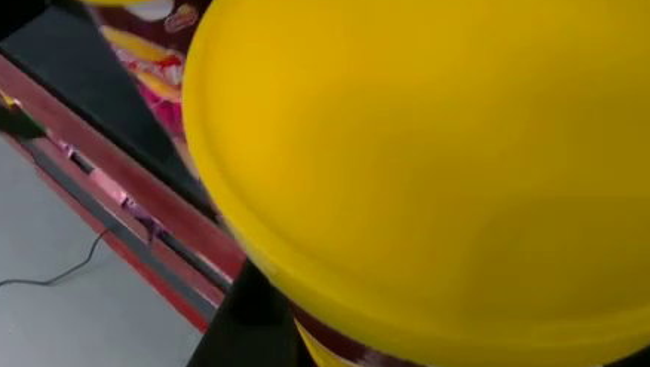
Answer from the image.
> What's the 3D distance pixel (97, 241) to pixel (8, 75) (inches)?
39.7 inches
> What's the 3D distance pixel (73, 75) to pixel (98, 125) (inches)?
3.3 inches
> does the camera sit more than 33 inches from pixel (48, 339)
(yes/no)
yes
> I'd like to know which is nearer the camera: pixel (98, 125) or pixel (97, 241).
pixel (98, 125)
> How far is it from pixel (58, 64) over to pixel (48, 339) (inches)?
43.0 inches
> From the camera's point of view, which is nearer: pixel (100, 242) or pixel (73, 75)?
pixel (73, 75)
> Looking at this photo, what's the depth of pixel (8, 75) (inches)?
21.1 inches
